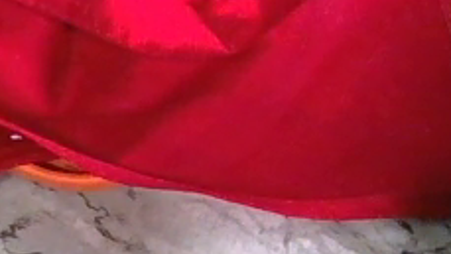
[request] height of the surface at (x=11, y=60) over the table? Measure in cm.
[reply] approx. 2.1cm
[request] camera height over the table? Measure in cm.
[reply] approx. 21.3cm
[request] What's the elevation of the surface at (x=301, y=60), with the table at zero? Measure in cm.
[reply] approx. 1.5cm
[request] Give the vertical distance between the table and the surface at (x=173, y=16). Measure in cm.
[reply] approx. 4.8cm
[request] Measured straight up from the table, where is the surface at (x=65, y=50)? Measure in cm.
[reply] approx. 1.7cm
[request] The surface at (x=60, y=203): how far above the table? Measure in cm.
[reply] approx. 0.0cm
